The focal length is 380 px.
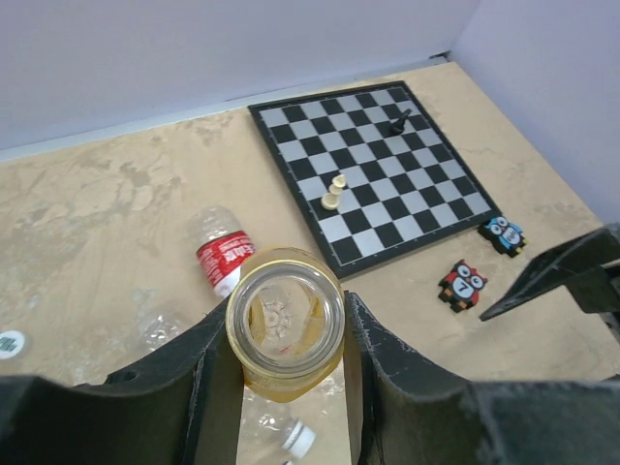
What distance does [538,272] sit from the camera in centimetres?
28.6

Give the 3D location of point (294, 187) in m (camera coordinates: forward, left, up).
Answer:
(0.542, 0.032, 0.069)

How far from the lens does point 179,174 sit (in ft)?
1.751

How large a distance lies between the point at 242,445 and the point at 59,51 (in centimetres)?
49.6

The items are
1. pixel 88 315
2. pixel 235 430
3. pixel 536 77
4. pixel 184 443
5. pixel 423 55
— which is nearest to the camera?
pixel 184 443

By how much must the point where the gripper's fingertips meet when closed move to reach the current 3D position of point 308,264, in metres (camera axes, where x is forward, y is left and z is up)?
(-0.012, -0.005, 0.014)

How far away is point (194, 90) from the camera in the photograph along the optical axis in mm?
590

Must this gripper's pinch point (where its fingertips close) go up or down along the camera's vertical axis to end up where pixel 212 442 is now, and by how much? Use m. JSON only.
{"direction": "down", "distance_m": 0.022}

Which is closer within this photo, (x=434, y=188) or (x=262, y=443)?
(x=262, y=443)

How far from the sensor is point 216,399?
0.087m

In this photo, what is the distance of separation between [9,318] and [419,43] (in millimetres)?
824

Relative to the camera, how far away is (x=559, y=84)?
2.270 ft

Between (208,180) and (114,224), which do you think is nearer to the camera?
(114,224)

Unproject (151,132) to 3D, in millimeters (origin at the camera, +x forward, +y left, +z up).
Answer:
(558, 244, 153)

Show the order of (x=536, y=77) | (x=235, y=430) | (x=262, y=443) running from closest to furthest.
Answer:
(x=235, y=430)
(x=262, y=443)
(x=536, y=77)

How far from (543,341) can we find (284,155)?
0.464 metres

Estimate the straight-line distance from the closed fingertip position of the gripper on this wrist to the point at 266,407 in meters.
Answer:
0.274

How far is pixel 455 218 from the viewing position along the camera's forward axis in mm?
583

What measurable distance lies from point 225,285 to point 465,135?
1.789 ft

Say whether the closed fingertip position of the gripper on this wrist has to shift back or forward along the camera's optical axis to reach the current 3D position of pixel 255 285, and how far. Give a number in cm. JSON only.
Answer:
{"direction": "back", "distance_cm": 2.2}

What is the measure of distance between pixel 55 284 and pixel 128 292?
0.259 feet

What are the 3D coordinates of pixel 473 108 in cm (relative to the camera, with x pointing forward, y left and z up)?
(76.1, -31.9, 25.7)

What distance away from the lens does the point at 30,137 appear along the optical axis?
51.4 cm

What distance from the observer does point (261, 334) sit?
0.130m

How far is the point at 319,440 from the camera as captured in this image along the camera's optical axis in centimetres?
41.1

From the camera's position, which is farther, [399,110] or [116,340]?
[399,110]

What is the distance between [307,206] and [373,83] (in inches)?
13.58
